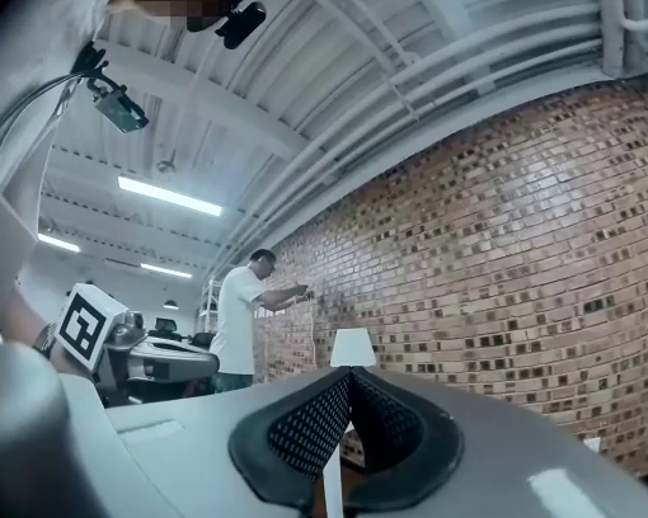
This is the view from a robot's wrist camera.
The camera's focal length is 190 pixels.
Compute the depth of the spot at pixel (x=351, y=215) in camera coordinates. 1.720 m.
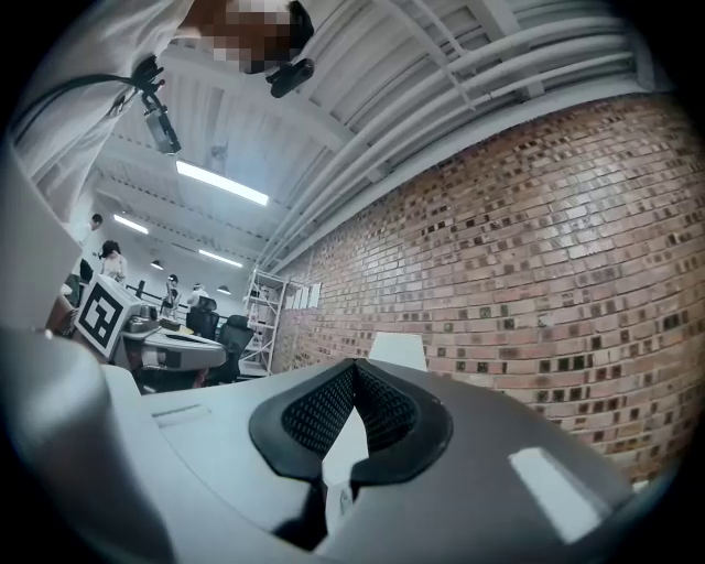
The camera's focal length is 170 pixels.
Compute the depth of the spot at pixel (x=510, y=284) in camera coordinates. 0.574 m.
